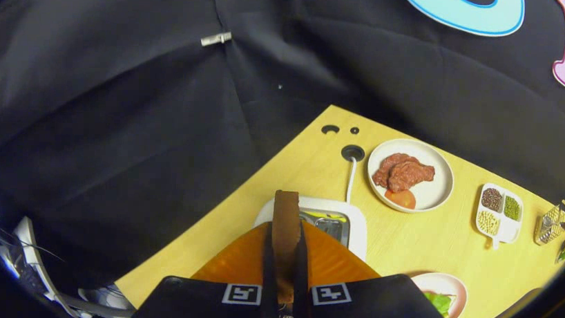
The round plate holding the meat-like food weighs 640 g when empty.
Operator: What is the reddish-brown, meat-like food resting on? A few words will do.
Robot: A round white plate
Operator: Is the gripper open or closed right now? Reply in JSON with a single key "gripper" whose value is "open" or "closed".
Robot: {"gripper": "closed"}
Operator: Judging from the image, how far is the yellow table near (x=427, y=239) from the point at (x=103, y=70) in cm?
Robot: 82.9
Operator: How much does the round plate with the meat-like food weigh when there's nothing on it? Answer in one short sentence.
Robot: It weighs 640 g when empty.
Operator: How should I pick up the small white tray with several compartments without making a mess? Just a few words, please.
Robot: Keep it level, lift gently
Operator: So how far away from us is the yellow table near (x=427, y=239) in this picture in cm?
Robot: 33.4
